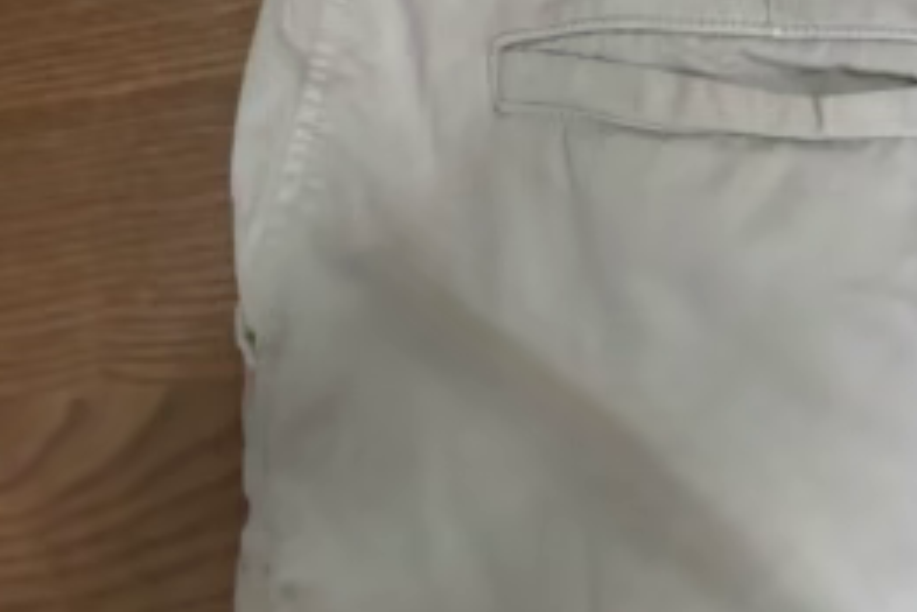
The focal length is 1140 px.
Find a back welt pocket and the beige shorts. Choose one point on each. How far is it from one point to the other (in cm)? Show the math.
Back welt pocket: pixel (649, 75), depth ≈ 31.7 cm
Beige shorts: pixel (866, 145), depth ≈ 30.8 cm
Offset across the image ≈ 6.0 cm
Depth offset = 31.7 - 30.8 = 0.9 cm
Straight-line distance = √(offset across the image² + depth offset²) = √(6.0² + 0.9²) = 6.1 cm
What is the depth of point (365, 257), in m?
0.33
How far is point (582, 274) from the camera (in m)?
0.32
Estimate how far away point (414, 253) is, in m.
0.33
